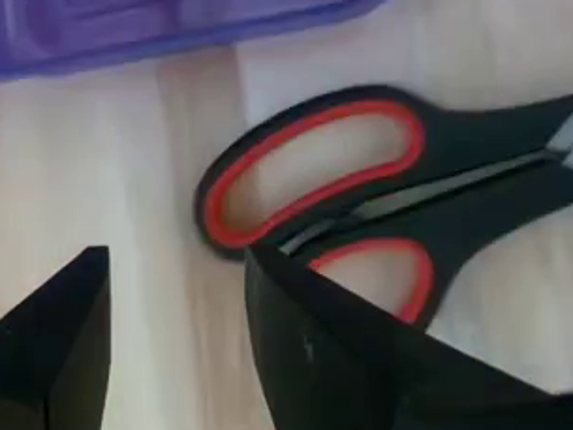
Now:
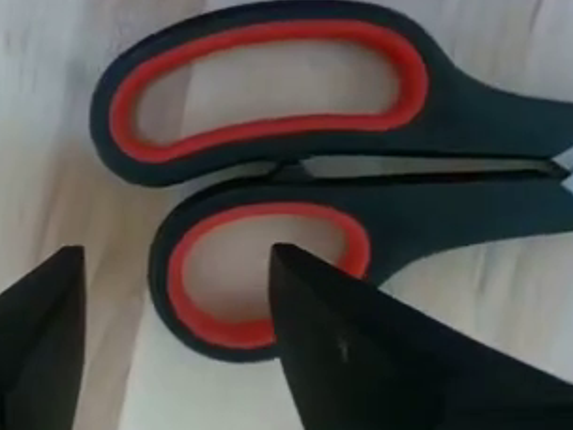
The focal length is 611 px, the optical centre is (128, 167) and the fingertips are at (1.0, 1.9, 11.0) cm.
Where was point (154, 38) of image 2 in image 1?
[222, 158]
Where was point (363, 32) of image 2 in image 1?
[361, 108]
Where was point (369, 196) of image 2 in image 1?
[412, 220]
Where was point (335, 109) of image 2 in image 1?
[366, 166]
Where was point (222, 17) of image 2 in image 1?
[264, 128]
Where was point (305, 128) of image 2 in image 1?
[347, 186]
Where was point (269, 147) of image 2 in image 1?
[326, 207]
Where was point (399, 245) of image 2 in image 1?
[452, 249]
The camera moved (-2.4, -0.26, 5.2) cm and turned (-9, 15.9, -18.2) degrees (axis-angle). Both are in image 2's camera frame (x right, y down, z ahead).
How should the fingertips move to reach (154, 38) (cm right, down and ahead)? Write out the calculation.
Same point in image 1: (222, 158)
Lens distortion: small
Corrected for the turn = (222, 158) rotated by (9, -15.9, 18.2) degrees = (67, 65)
Parallax in x = 67 − 154 = -87 px
Pixels from centre = 67 − 128 = -61 px
Depth = (focal length × move right − pixels from centre × move ahead) ÷ parallax = (611 × (-2.4) − (-61) × 5.2) ÷ (-87) = (-1466.4 − (-317.2)) ÷ (-87) = -1149.2 ÷ (-87) = 13.2 cm
Right of the camera = (x − centre x) × depth ÷ focal length = (154 − 128) × 13.2 ÷ 611 = 0.6 cm
Down from the camera = (y − centre y) × depth ÷ focal length = (38 − 167) × 13.2 ÷ 611 = -2.8 cm
Offset = (right, down, depth) − fingertips = (0.6, -2.8, 13.2) − (1.0, 1.9, 11.0) = (-0.4, -4.7, 2.2) cm
Between the fingers? no
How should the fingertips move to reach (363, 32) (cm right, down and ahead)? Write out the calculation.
Same point in image 1: (361, 108)
Lens distortion: small
Corrected for the turn = (361, 108) rotated by (9, -15.9, 18.2) degrees = (207, 64)
Parallax in x = 207 − 363 = -156 px
Pixels from centre = 207 − 128 = 79 px
Depth = (focal length × move right − pixels from centre × move ahead) ÷ parallax = (611 × (-2.4) − 79 × 5.2) ÷ (-156) = (-1466.4 − 410.8) ÷ (-156) = -1877.2 ÷ (-156) = 12.0 cm
Right of the camera = (x − centre x) × depth ÷ focal length = (363 − 128) × 12.0 ÷ 611 = 4.6 cm
Down from the camera = (y − centre y) × depth ÷ focal length = (32 − 167) × 12.0 ÷ 611 = -2.7 cm
Offset = (right, down, depth) − fingertips = (4.6, -2.7, 12.0) − (1.0, 1.9, 11.0) = (3.6, -4.6, 1.0) cm
Between the fingers? no
